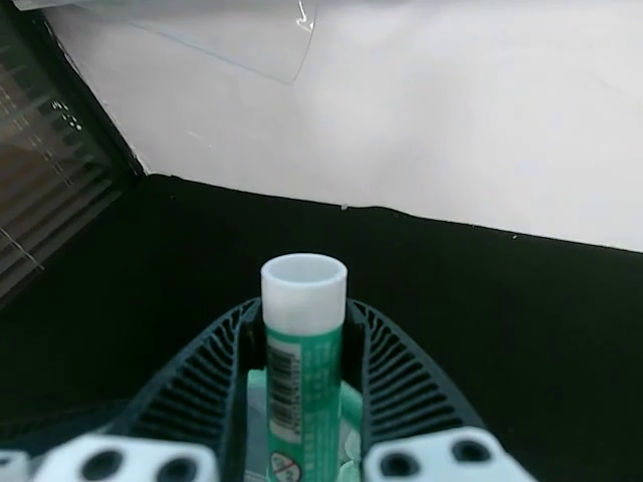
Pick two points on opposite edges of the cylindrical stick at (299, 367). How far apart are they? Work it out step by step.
True span ≈ 2.0 cm
Edge pixels: (265, 367), (340, 367)
Span in the image = 340 - 265 = 75 px
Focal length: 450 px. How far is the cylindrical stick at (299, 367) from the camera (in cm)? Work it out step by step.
Distance = focal length × true span / span in the image = 450 × 2.0 / 75 = 12.0 cm
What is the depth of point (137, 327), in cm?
44.3
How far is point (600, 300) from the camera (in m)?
0.360
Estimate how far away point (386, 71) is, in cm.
33.5
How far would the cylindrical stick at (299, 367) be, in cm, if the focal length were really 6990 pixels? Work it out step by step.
Distance = focal length × true span / span in the image = 6990 × 2.0 / 75 = 186.4 cm
